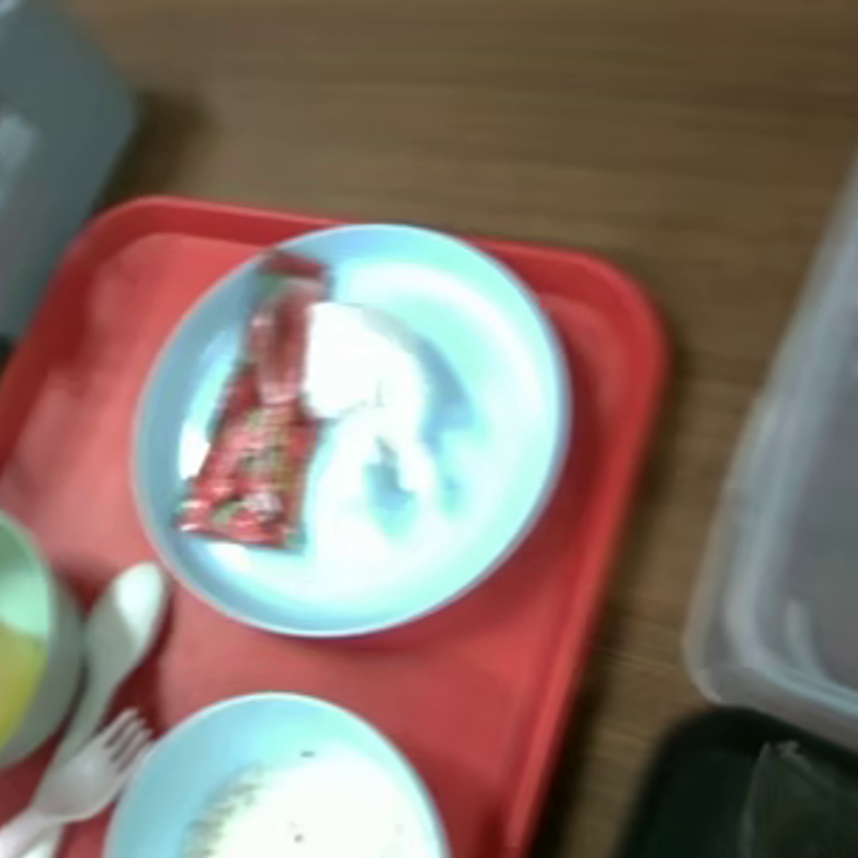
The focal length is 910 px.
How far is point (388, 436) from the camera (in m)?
0.384
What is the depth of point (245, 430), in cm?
40.2
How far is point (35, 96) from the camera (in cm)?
45.0
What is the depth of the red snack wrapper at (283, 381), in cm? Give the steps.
True size ≈ 13.2 cm
Edges: (231, 539), (322, 268)
Size in pixels = √((322 - 231)² + (539 - 268)²) = 286 px
Depth = focal length × true size / size in pixels = 910 × 13.2 / 286 = 42.0 cm
